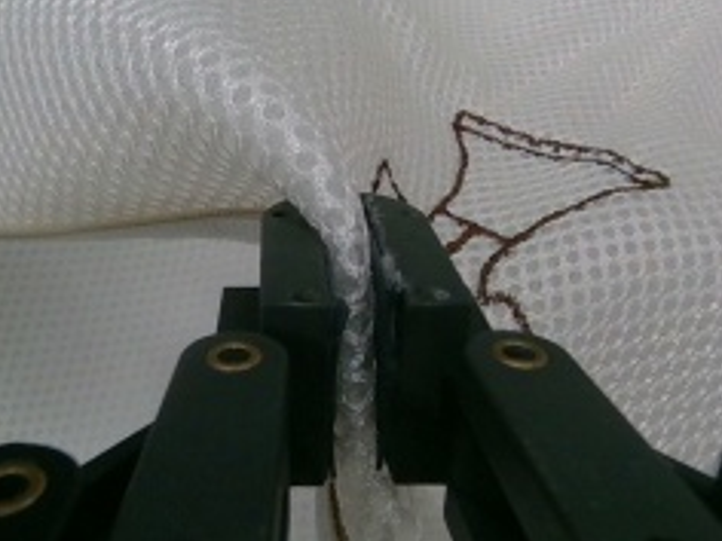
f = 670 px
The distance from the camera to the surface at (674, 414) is 151 mm.
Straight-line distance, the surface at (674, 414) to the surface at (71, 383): 139 mm.
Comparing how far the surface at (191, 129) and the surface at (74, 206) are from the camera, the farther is the surface at (74, 206).
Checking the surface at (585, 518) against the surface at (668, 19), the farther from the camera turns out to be the surface at (668, 19).
